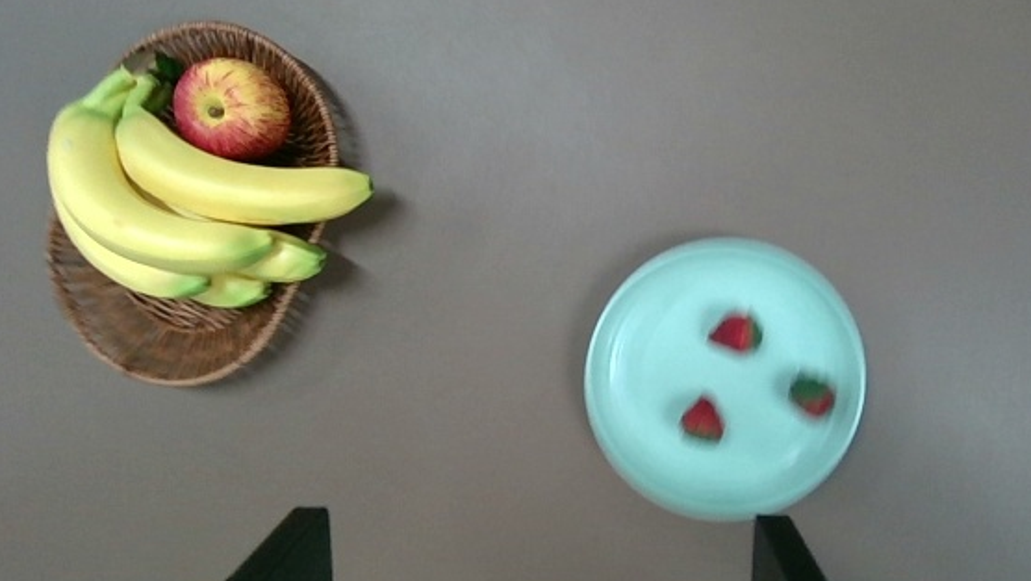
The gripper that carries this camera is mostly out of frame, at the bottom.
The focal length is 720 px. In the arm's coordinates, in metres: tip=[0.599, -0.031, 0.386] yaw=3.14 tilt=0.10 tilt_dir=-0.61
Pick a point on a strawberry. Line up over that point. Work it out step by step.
Strawberry: at (737, 331)
Where the gripper would land: (616, 350)
Gap right in the picture ≈ 0.087 m
Gap up in the picture ≈ 0.014 m
Picture right, in the arm's axes = (cos(yaw), sin(yaw)) = (cos(3.14), sin(3.14)) = (-1.000, 0.002)
Picture up, in the arm's axes = (-sin(yaw), cos(yaw)) = (-0.002, -1.000)
Move = gap right × picture right + gap up × picture up = 0.087 × (-1.000, 0.002) + 0.014 × (-0.002, -1.000) = (-0.087, -0.014) m
Goal = tip + move = (0.599, -0.031) + (-0.087, -0.014) = (0.512, -0.045) m
Distance to move = √((-0.087)² + (-0.014)²) = 0.088 m
Already lined up (within 0.02 m)? 0.088 ≥ 0.02, so no
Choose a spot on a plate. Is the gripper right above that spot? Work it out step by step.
Plate: at (653, 359)
Where the gripper would land: (616, 350)
Gap right in the picture ≈ 0.026 m
Gap up in the picture ≈ -0.008 m
Picture right, in the arm's axes = (cos(yaw), sin(yaw)) = (cos(3.14), sin(3.14)) = (-1.000, 0.002)
Picture up, in the arm's axes = (-sin(yaw), cos(yaw)) = (-0.002, -1.000)
Move = gap right × picture right + gap up × picture up = 0.026 × (-1.000, 0.002) + (-0.008) × (-0.002, -1.000) = (-0.026, 0.008) m
Goal = tip + move = (0.599, -0.031) + (-0.026, 0.008) = (0.573, -0.023) m
Distance to move = √((-0.026)² + 0.008²) = 0.027 m
Lined up (within 0.02 m)? 0.027 ≥ 0.02, so no
